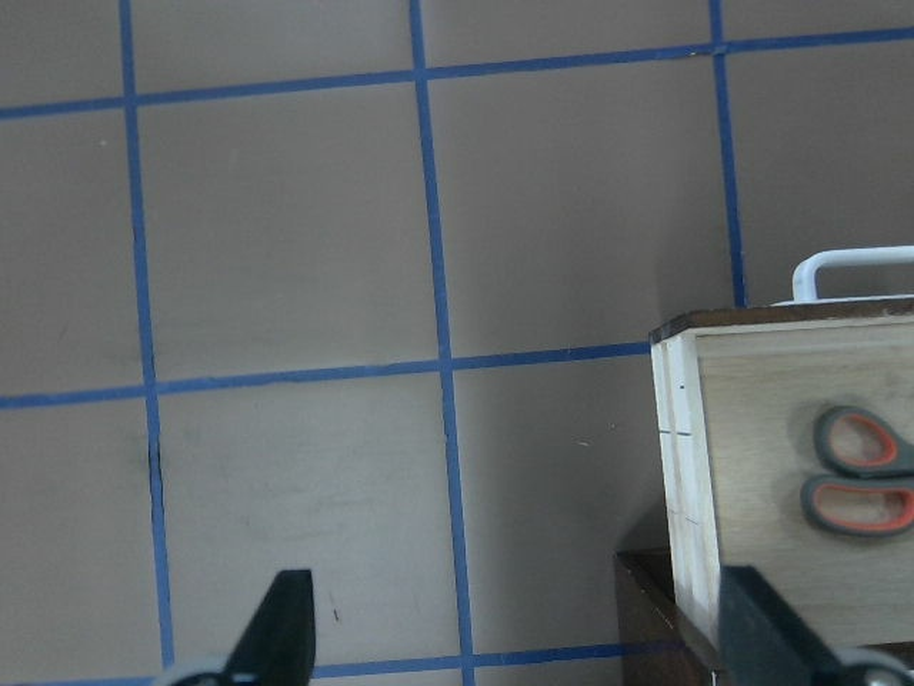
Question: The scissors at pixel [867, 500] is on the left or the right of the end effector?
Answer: right

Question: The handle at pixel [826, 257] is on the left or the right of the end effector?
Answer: right

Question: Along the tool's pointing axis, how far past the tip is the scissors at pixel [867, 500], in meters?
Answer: 0.240

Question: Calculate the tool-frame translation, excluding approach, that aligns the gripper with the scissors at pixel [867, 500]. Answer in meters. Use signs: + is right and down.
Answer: 0.238, 0.064

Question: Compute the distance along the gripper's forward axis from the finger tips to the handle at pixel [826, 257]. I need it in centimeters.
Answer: 24.0

